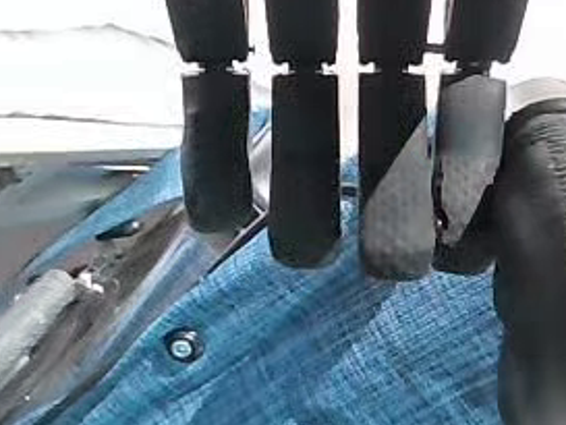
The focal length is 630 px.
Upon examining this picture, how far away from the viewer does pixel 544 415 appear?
2.64 inches

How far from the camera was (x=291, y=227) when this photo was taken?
0.407ft

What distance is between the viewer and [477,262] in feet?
0.399

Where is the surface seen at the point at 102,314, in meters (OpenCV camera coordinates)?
(-0.072, 0.041, 0.273)

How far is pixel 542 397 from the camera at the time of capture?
69 mm

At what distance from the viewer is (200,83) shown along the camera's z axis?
0.122 meters

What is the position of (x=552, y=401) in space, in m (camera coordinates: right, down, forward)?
(0.029, 0.021, 0.067)

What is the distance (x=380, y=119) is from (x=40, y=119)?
0.254 metres

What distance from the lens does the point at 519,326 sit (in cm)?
7.9

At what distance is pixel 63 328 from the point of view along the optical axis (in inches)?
10.41

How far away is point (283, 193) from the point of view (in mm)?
123

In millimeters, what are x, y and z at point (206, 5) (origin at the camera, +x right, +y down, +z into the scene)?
(-13, -37, 112)

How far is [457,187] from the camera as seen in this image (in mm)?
118
